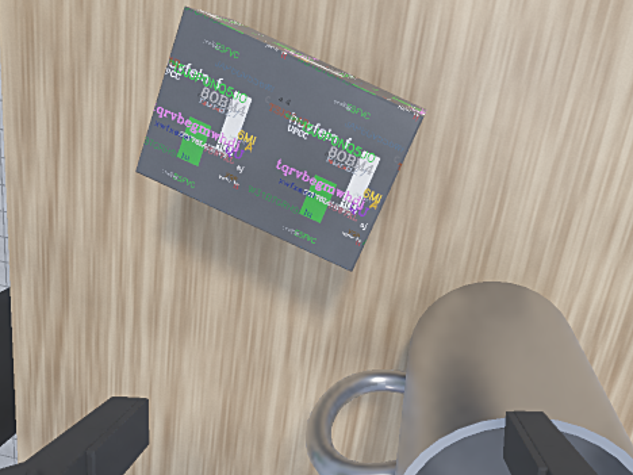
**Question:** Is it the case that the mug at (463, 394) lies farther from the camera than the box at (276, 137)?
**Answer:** No.

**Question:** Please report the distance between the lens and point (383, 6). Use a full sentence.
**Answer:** Relative to the camera, point (383, 6) sits at a depth of 9.1 in.

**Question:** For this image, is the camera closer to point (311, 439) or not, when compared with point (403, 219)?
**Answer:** Yes.

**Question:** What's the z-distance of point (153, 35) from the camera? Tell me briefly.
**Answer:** The depth at point (153, 35) is 10.1 in.

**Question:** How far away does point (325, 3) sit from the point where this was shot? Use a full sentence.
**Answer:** Seen from the camera, point (325, 3) lies at a depth of 9.3 in.

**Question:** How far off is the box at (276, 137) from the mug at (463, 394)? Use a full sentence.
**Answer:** The mug at (463, 394) and the box at (276, 137) sit about 4.3 in from each other.

